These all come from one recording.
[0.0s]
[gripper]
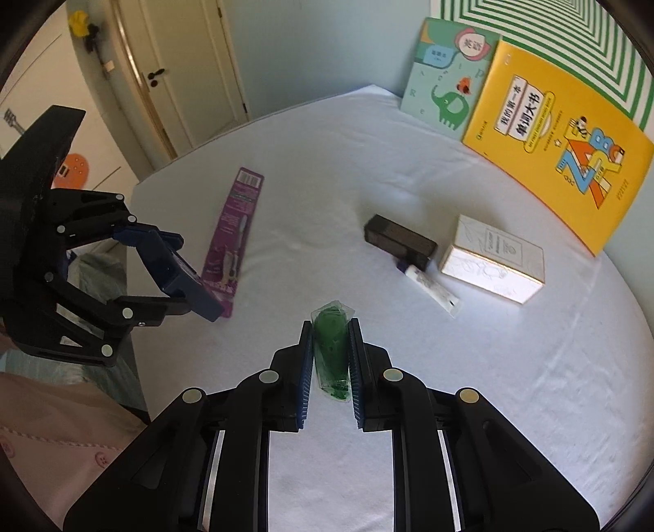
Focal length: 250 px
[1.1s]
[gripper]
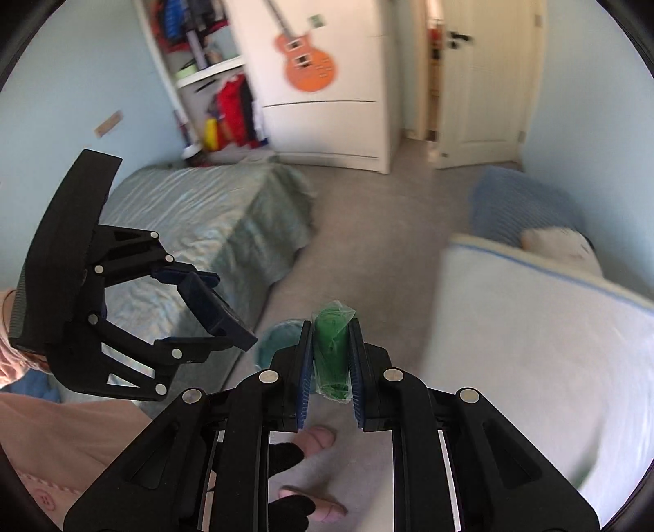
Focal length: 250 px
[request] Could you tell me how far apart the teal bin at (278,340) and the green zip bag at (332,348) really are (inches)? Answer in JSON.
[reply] {"result_in": 29.5}
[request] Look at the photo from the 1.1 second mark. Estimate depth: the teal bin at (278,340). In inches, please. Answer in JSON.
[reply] {"result_in": 31.6}
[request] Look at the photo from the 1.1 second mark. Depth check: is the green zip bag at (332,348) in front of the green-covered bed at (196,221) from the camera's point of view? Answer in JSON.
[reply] {"result": true}
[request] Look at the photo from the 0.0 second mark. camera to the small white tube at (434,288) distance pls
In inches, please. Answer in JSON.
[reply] {"result_in": 9.2}
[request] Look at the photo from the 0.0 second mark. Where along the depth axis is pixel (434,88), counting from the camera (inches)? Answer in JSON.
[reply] {"result_in": 15.2}
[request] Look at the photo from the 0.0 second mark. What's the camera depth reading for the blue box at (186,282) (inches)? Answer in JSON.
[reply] {"result_in": 5.6}
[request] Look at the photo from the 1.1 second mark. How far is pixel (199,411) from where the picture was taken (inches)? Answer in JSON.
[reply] {"result_in": 2.2}
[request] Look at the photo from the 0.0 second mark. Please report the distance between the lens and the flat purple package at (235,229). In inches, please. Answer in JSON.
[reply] {"result_in": 11.5}
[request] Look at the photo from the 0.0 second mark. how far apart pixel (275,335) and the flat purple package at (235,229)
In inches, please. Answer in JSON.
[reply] {"result_in": 5.6}
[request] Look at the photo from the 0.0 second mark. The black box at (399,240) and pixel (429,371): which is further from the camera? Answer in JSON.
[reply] {"result": "black box at (399,240)"}
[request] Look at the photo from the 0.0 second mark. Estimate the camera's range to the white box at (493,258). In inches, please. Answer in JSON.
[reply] {"result_in": 7.9}
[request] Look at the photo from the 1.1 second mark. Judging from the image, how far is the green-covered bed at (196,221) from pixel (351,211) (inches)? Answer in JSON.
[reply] {"result_in": 32.8}
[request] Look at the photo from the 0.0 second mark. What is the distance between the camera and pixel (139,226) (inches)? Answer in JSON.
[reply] {"result_in": 5.8}
